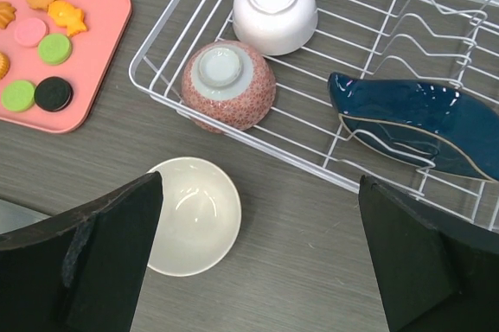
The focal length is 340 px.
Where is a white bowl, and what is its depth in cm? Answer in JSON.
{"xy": [199, 224], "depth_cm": 38.6}
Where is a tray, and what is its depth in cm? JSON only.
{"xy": [105, 3], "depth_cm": 47.7}
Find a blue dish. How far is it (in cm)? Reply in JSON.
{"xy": [424, 124], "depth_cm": 30.4}
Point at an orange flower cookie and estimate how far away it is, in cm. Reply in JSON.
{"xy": [1, 15], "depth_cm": 46.6}
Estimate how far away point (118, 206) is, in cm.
10.5
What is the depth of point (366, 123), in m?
0.335
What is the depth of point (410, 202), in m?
0.108
